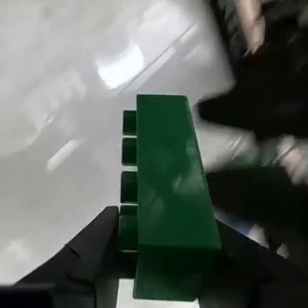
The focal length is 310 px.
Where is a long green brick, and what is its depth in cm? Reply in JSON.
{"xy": [166, 214], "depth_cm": 7.7}
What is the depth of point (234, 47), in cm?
46.7
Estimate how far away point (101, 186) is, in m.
0.288
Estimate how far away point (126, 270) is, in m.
0.087
